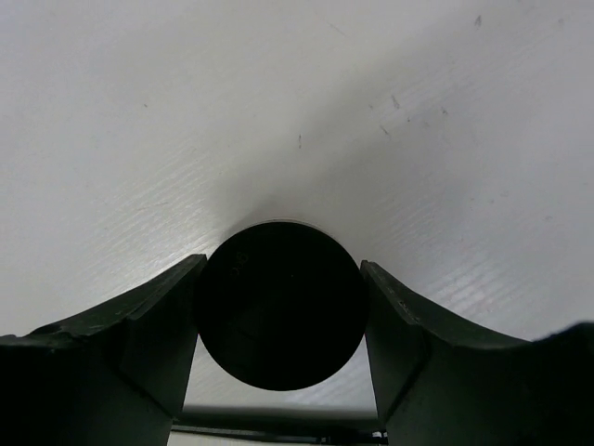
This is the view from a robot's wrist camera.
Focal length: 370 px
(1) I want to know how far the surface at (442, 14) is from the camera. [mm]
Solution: Roughly 161 millimetres.
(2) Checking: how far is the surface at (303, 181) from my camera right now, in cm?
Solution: Roughly 17 centimetres.
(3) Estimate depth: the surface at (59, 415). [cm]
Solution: Roughly 6 centimetres.
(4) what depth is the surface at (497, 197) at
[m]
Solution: Roughly 0.17 metres.
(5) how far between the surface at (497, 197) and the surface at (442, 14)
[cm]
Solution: Roughly 9 centimetres.
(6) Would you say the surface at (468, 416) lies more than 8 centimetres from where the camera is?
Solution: No.
